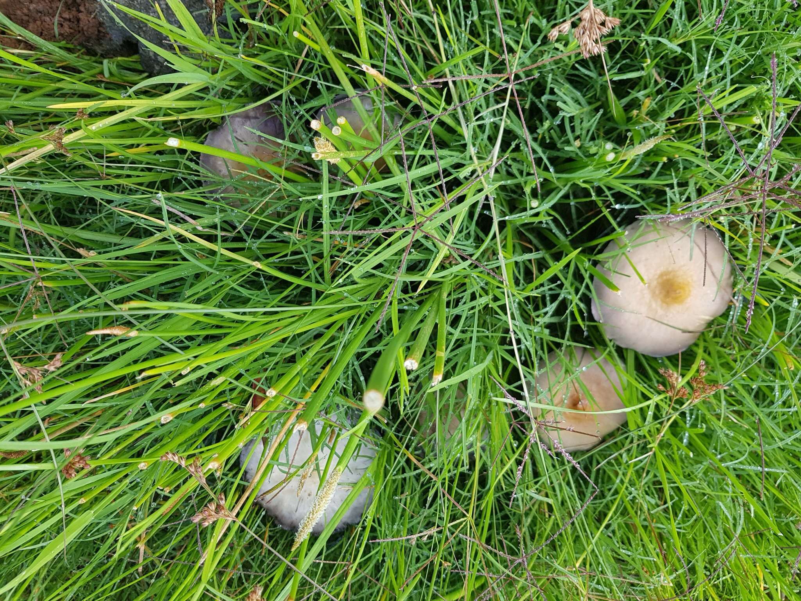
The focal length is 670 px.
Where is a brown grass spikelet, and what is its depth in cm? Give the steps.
Pixel: (694, 382)
Edges: (658, 384), (727, 387)
Size in pixels = √((727 - 658)² + (387 - 384)²) = 69 px
Real size ≈ 3.3 cm
Distance from the camera = focal length · real size / size in pixels = 670 · 3.3 / 69 = 32.0 cm
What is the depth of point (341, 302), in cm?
30.4
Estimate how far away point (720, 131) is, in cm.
31.8
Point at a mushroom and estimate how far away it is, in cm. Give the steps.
Pixel: (662, 287)
Edges: (609, 337), (715, 236)
Size in pixels = √((715 - 609)² + (337 - 236)²) = 146 px
Real size ≈ 7.1 cm
Distance from the camera = focal length · real size / size in pixels = 670 · 7.1 / 146 = 32.6 cm
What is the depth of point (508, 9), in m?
0.32
